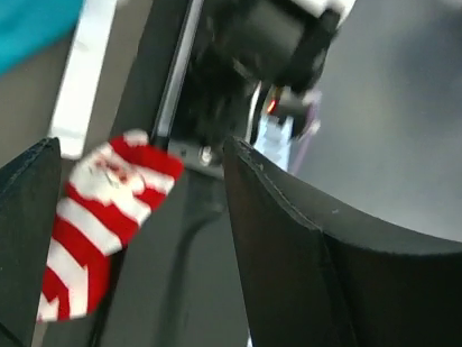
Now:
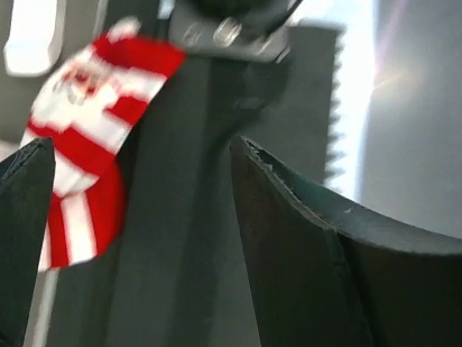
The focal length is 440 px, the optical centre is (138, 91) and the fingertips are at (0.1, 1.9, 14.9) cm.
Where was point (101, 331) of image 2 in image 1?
out of view
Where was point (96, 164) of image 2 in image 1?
[130, 233]
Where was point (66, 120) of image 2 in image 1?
[107, 197]
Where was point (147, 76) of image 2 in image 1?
[161, 176]
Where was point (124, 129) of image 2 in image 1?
[148, 210]
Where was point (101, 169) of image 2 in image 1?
[132, 234]
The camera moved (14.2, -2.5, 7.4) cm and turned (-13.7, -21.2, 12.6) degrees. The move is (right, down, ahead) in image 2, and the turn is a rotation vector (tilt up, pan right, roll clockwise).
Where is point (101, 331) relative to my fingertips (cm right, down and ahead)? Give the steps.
Same point in image 1: out of view, so can't triangulate
Depth by eye ≈ 25.8 cm
Right of the camera = (x − centre x) × depth / focal length = (101 − 138) × 25.8 / 440 = -2.2 cm
Down from the camera = (y − centre y) × depth / focal length = (331 − 91) × 25.8 / 440 = 14.1 cm
From the fingertips = (right, down, depth) − fingertips = (-2.2, 14.1, 25.8) − (0.1, 1.9, 14.9) = (-2.3, 12.2, 10.9) cm
Would the fingertips close on that exact spot? no
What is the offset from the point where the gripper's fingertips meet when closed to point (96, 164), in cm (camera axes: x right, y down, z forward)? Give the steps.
Same point in image 1: (130, 233)
Lens distortion: small
Without the rotation = (130, 233) rotated by (13.7, 21.2, -12.6) degrees = (317, 109)
Shift in x = 317 − 96 = 221 px
Pixels from centre = 317 − 138 = 179 px
Depth = (focal length × move right − pixels from centre × move ahead) / shift = (440 × 14.2 − 179 × 7.4) / 221 = (6248 − 1324.6) / 221 = 4923.4 / 221 = 22.3 cm
Right of the camera = (x − centre x) × depth / focal length = (96 − 138) × 22.3 / 440 = -2.1 cm
Down from the camera = (y − centre y) × depth / focal length = (164 − 91) × 22.3 / 440 = 3.7 cm
From the fingertips = (right, down, depth) − fingertips = (-2.1, 3.7, 22.3) − (0.1, 1.9, 14.9) = (-2.2, 1.8, 7.4) cm
Would the fingertips close on that exact spot? no
